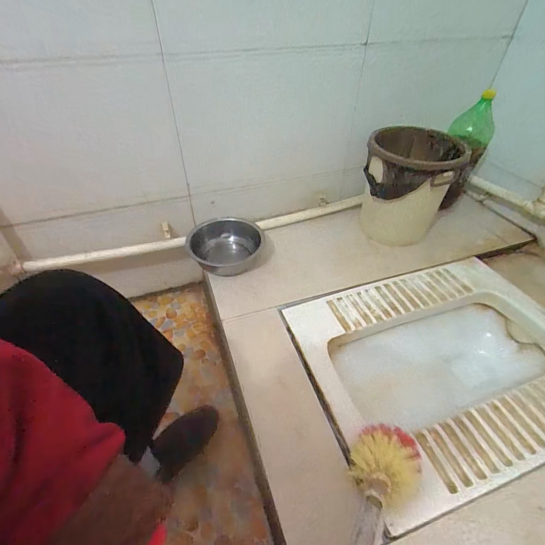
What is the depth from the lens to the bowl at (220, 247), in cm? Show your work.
Opposite edges: (185, 247), (265, 247)
Physical size across the view ≈ 19.5 cm
Apparent size = 265 - 185 = 80 px
Focal length ≈ 320 px
Distance from the camera = focal length * physical size / apparent size = 320 * 19.5 / 80 = 78.0 cm
